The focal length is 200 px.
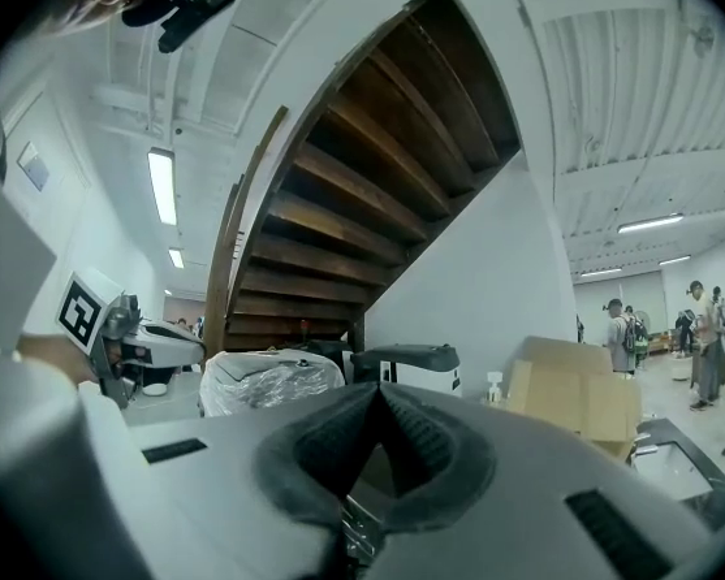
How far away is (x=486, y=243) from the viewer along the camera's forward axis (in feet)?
4.07

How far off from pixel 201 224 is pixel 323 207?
7.699ft

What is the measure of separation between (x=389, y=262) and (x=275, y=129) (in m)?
1.23

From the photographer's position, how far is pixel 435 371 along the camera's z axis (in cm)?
96.6

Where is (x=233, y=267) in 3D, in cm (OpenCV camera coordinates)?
(-98.5, -17.1, 136.3)

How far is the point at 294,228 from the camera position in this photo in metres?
1.08

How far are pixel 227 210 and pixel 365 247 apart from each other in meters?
1.15

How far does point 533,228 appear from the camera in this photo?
103.5 cm

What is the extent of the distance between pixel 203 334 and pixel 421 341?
5.404 ft

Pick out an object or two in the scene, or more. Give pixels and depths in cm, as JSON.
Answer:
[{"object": "white panel", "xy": [421, 380], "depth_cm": 97.5}]

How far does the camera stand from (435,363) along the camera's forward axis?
1.00 m

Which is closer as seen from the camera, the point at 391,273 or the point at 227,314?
the point at 227,314

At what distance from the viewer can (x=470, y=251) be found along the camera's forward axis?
131.4 centimetres

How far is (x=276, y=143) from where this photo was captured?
37.68 inches

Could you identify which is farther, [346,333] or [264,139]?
[346,333]

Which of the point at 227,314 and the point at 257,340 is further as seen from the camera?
the point at 257,340

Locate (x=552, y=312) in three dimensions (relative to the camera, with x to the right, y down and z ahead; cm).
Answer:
(121.6, 15.0, 93.1)

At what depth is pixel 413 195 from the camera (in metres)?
1.20
